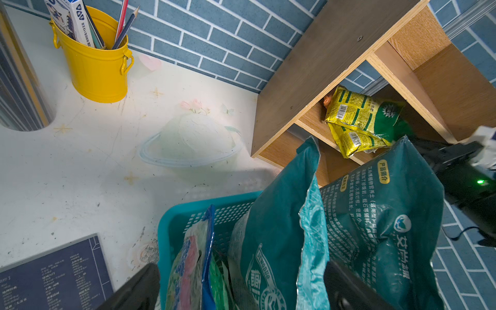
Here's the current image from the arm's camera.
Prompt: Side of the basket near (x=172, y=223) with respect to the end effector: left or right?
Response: left

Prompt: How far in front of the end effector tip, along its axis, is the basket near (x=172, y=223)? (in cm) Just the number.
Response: 13.3

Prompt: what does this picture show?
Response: a tilted view of a pale tabletop with a teal basket of shiny packets, a wooden shelf unit and a yellow bucket of pens against a blue tiled wall.

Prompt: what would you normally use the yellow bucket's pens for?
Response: they're normally used for writing or drawing.

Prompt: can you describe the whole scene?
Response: a light tabletop with a faint planet drawing on it sits against a wall of blue-grey tiles with white lines. a yellow bucket holding pens is at the top left, and a wooden shelf with green and yellow packets is on the right. in front, big shiny teal packets stick up out of a teal basket, with dark gripper fingers at the bottom edge.

